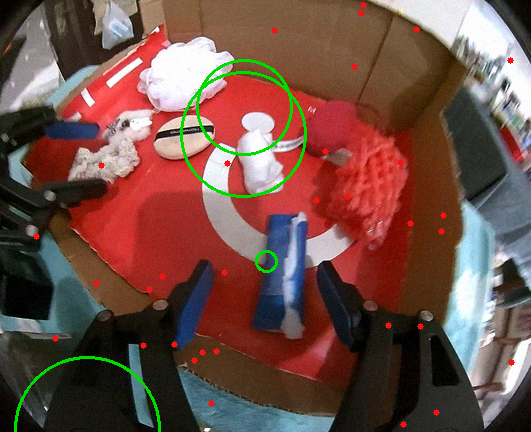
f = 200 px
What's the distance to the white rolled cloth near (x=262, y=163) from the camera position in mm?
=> 141 mm
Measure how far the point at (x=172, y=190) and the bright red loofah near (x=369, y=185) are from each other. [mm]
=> 140 mm
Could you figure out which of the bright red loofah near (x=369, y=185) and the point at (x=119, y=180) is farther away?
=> the point at (x=119, y=180)
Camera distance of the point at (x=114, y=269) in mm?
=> 111 mm
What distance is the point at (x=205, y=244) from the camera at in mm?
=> 136 mm
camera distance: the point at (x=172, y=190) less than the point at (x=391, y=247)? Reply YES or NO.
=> NO
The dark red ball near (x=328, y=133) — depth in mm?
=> 158 mm
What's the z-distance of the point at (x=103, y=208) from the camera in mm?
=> 136 mm
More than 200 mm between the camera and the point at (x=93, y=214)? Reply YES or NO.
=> NO
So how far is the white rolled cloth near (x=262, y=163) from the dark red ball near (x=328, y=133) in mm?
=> 67 mm
